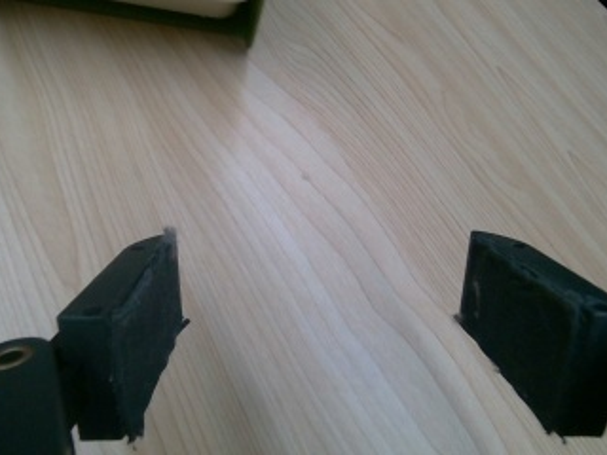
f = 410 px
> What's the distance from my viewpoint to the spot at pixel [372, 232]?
Somewhere near 21 centimetres.
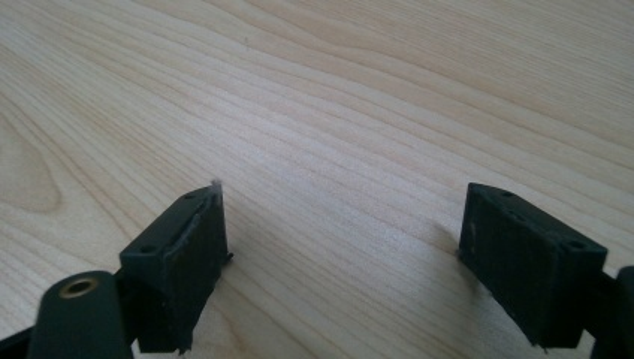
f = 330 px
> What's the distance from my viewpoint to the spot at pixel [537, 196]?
Somewhere near 12 centimetres.
